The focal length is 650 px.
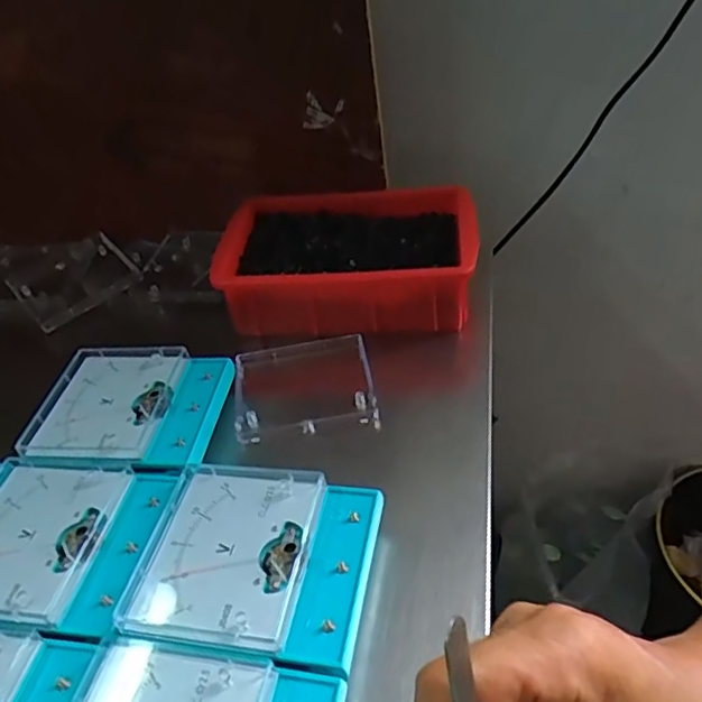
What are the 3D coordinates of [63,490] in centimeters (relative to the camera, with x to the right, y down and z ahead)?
(-16.9, 8.2, 38.2)

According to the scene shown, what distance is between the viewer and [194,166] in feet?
1.856

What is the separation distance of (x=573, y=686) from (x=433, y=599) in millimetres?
178

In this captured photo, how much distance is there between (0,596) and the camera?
0.331 metres

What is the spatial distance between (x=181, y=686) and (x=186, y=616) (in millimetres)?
32

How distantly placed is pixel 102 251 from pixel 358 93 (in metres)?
0.283

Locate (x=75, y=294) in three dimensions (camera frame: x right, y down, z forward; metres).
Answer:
(-0.253, -0.052, 0.598)

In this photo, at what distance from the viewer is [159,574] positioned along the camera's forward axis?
1.081ft

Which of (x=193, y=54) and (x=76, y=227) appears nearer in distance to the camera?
(x=193, y=54)

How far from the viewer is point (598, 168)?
0.629m

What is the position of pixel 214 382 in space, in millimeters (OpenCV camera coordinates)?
(-94, 22, 449)

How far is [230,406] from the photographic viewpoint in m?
0.458

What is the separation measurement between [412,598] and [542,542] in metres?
0.675

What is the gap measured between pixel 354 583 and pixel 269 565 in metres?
0.044

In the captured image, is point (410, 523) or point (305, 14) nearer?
point (410, 523)

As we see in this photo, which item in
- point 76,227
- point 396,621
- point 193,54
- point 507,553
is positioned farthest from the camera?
point 507,553

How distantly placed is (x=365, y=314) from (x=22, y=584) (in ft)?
0.934

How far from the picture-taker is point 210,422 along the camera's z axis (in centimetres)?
42.4

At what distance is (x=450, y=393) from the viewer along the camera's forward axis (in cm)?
48.3

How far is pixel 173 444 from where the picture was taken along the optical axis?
40.5 cm

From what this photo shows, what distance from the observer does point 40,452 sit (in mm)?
402

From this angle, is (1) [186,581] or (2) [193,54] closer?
(1) [186,581]

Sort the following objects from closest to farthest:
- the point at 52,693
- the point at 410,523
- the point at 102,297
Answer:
the point at 52,693
the point at 410,523
the point at 102,297
